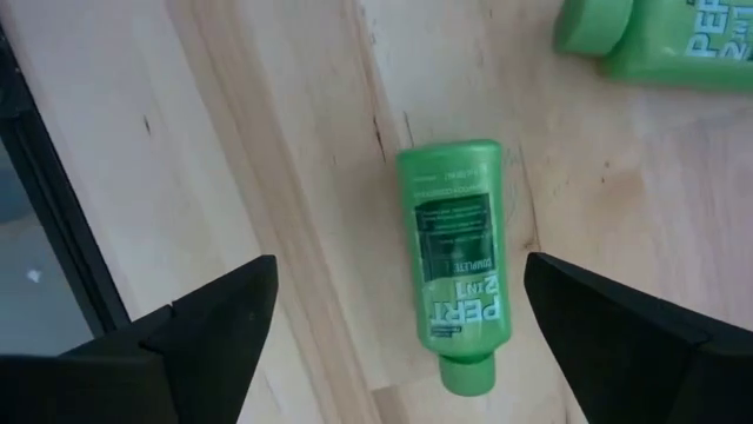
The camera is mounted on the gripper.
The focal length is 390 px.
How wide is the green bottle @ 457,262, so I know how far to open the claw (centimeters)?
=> about 3.2 cm
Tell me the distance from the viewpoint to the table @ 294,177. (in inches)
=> about 6.2 in
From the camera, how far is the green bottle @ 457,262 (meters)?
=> about 0.134 m
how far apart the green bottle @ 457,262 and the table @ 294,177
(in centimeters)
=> about 7.4 cm
